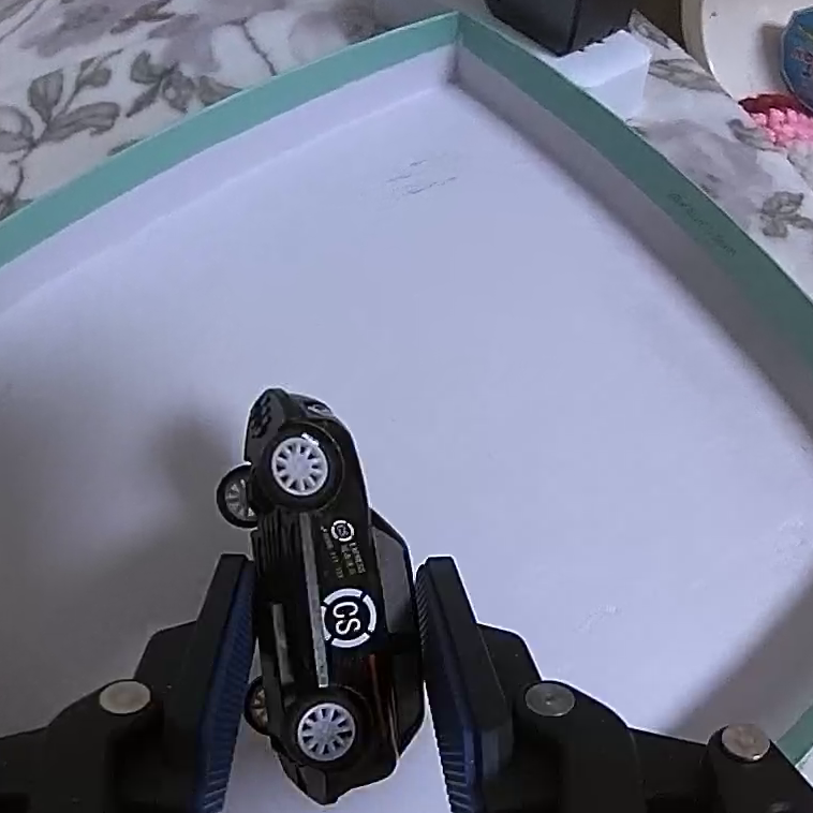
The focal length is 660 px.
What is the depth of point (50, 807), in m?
0.057
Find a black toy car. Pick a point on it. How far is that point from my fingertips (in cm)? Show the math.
Where the fingertips would meet: pixel (334, 583), depth ≈ 12.9 cm
Black toy car: pixel (337, 697), depth ≈ 9.7 cm
Forward = object depth − fingertip depth = 9.7 − 12.9 = -3.2 cm
Right of the fingertips ≈ 0.0 cm
Down from the fingertips ≈ 1.0 cm
Total distance = √(forward² + right² + down²) = √((-3.2)² + 0.0² + 1.0²) = 3.4 cm
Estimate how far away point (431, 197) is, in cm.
20.2
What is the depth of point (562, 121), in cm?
19.5
